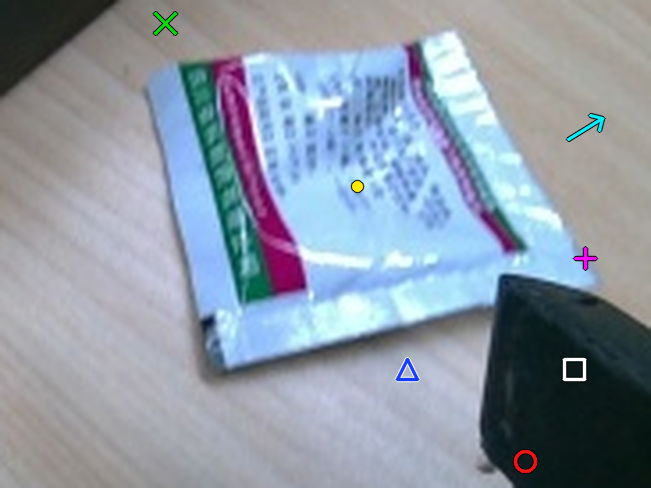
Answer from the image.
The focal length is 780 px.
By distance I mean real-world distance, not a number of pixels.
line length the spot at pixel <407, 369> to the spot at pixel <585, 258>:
0.053 m
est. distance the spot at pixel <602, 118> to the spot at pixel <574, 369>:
0.139 m
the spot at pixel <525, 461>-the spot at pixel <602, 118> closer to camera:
the spot at pixel <525, 461>
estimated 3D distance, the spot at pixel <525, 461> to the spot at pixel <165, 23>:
0.134 m
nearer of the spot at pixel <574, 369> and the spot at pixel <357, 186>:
the spot at pixel <574, 369>
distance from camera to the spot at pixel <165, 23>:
0.183 m
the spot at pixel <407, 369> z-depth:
0.159 m
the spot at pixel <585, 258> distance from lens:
0.185 m
